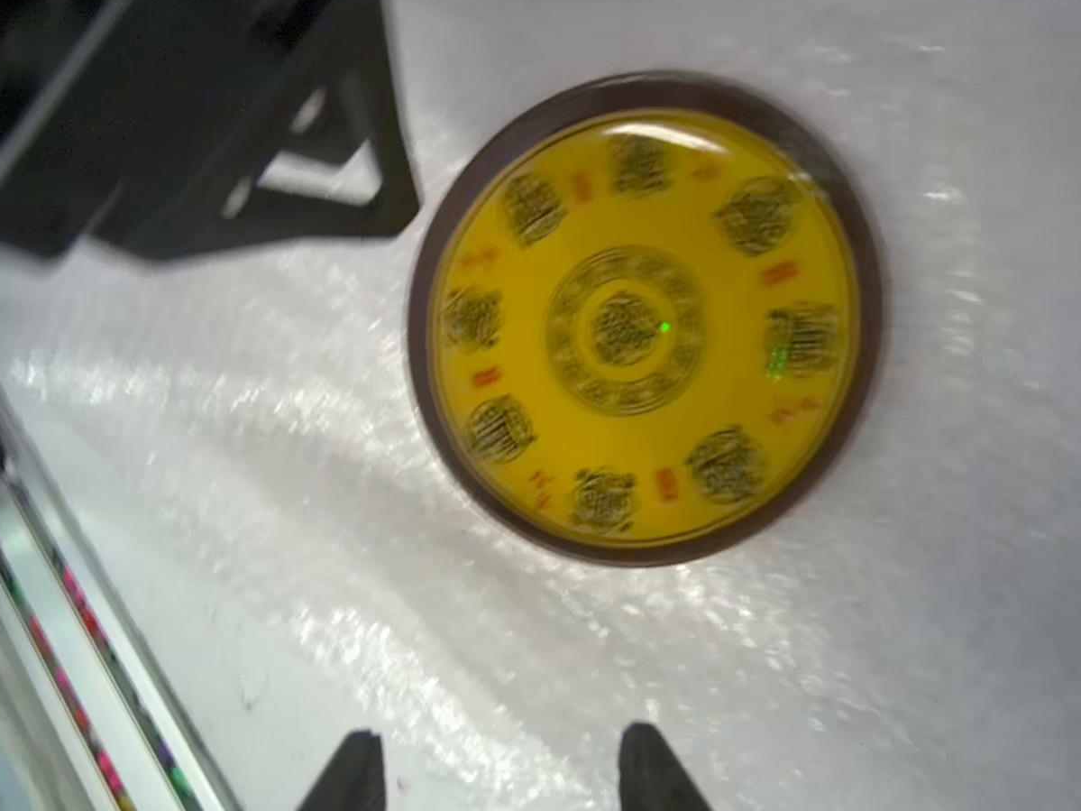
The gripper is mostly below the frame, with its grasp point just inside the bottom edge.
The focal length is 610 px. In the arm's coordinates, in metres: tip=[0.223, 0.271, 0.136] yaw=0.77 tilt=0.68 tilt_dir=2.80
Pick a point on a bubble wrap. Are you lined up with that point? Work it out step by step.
Bubble wrap: at (996, 654)
Where the gripper would land if lowered straight down: (618, 631)
Offset right in the picture ≈ 0.108 m
Offset up in the picture ≈ 0.001 m
Picture right, in the arm's axes = (cos(yaw), sin(yaw)) = (cos(0.77), sin(0.77)) = (0.718, 0.696)
Picture up, in the arm's axes = (-sin(yaw), cos(yaw)) = (-0.696, 0.718)
Move = offset right × picture right + offset up × picture up = 0.108 × (0.718, 0.696) + 0.001 × (-0.696, 0.718) = (0.077, 0.076) m
Goal = tip + move = (0.223, 0.271) + (0.077, 0.076) = (0.300, 0.347) m
Length of the move = √(0.077² + 0.076²) = 0.108 m
Lined up (within 0.02 m)? 0.108 ≥ 0.02, so no
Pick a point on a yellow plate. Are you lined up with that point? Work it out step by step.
Yellow plate: at (645, 320)
Where the gripper would land if lowered straight down: (618, 631)
Offset right in the picture ≈ 0.013 m
Offset up in the picture ≈ 0.101 m
Picture right, in the arm's axes = (cos(yaw), sin(yaw)) = (cos(0.77), sin(0.77)) = (0.718, 0.696)
Picture up, in the arm's axes = (-sin(yaw), cos(yaw)) = (-0.696, 0.718)
Move = offset right × picture right + offset up × picture up = 0.013 × (0.718, 0.696) + 0.101 × (-0.696, 0.718) = (-0.061, 0.082) m
Goal = tip + move = (0.223, 0.271) + (-0.061, 0.082) = (0.162, 0.353) m
Length of the move = √((-0.061)² + 0.082²) = 0.102 m
Lined up (within 0.02 m)? 0.102 ≥ 0.02, so no
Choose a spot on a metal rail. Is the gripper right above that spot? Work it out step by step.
Metal rail: at (88, 638)
Where the gripper would land if lowered straight down: (618, 631)
Offset right in the picture ≈ -0.253 m
Offset up in the picture ≈ -0.019 m
Picture right, in the arm's axes = (cos(yaw), sin(yaw)) = (cos(0.77), sin(0.77)) = (0.718, 0.696)
Picture up, in the arm's axes = (-sin(yaw), cos(yaw)) = (-0.696, 0.718)
Move = offset right × picture right + offset up × picture up = -0.253 × (0.718, 0.696) + (-0.019) × (-0.696, 0.718) = (-0.168, -0.190) m
Goal = tip + move = (0.223, 0.271) + (-0.168, -0.190) = (0.055, 0.081) m
Length of the move = √((-0.168)² + (-0.190)²) = 0.254 m
Lined up (within 0.02 m)? 0.254 ≥ 0.02, so no
